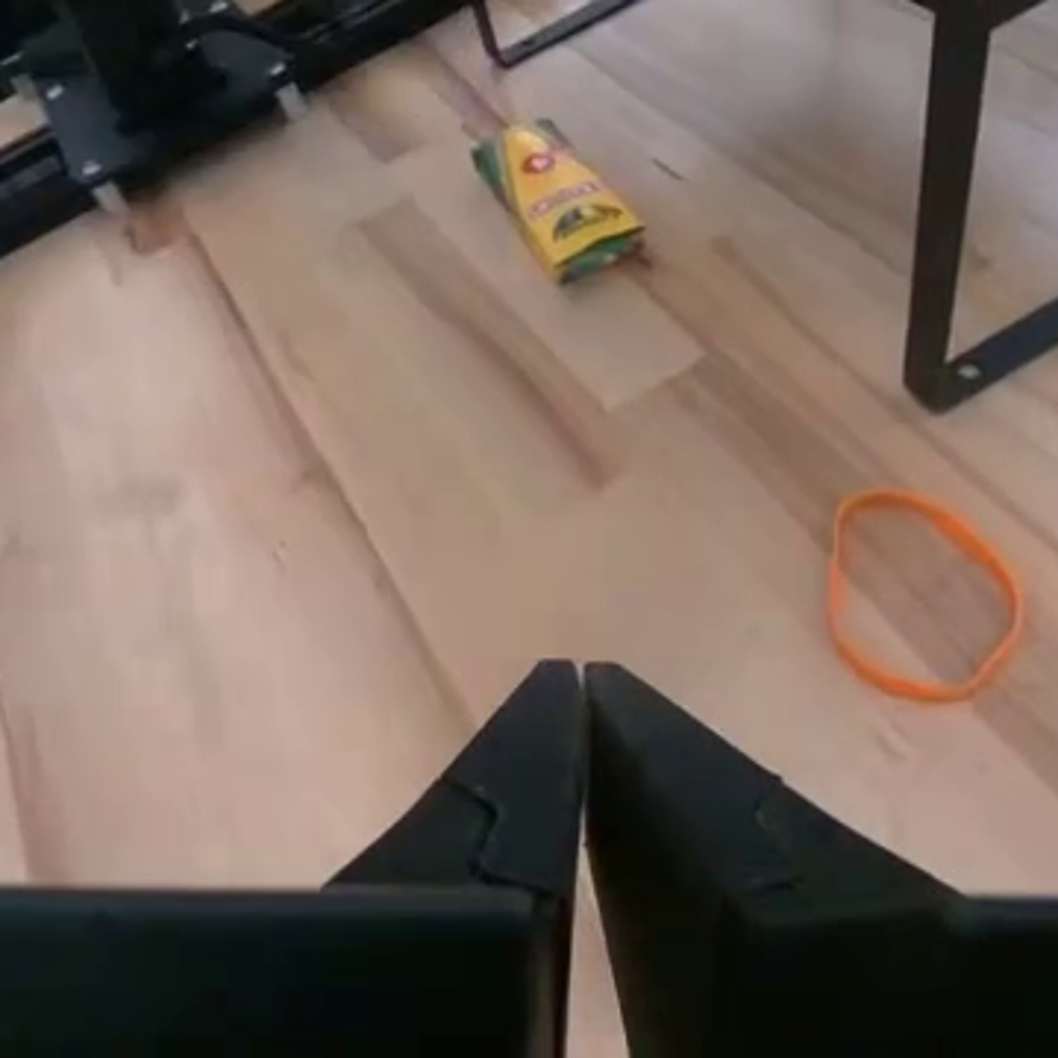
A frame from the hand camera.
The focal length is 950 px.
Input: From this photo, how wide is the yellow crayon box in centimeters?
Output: 3.7 cm.
